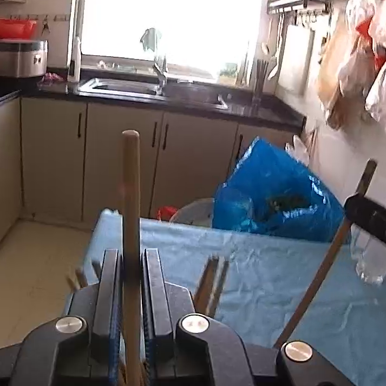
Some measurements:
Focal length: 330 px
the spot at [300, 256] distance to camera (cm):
72
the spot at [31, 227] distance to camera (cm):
173
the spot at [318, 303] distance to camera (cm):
59
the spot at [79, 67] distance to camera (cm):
169
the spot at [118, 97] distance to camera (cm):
153
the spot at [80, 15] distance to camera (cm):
185
